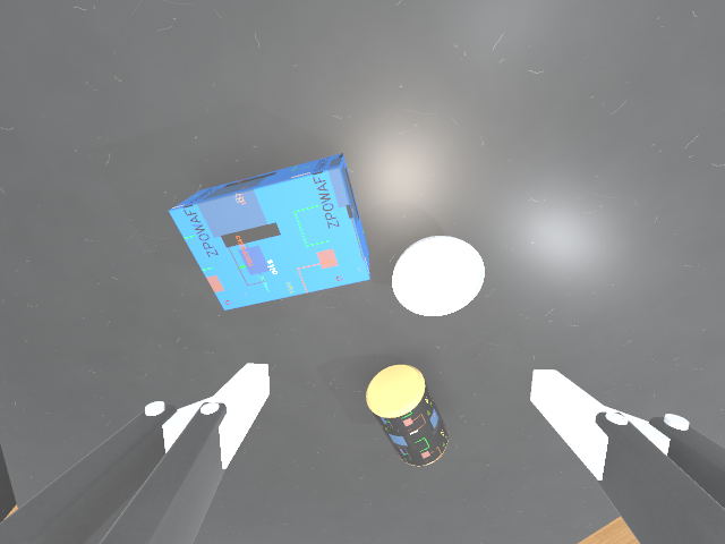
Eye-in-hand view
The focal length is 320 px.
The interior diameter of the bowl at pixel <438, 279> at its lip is 3.3 in.
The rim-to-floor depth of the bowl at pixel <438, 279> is 1.5 in.
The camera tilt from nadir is 30°.
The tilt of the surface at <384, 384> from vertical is 0°.
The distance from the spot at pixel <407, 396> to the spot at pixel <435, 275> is 5.5 in.
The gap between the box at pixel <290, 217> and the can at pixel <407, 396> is 6.3 in.
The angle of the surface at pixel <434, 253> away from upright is 90°.
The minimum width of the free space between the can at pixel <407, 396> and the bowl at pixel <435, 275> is 3.7 in.
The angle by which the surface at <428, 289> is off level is 52°.
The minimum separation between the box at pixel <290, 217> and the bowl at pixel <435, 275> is 0.9 in.
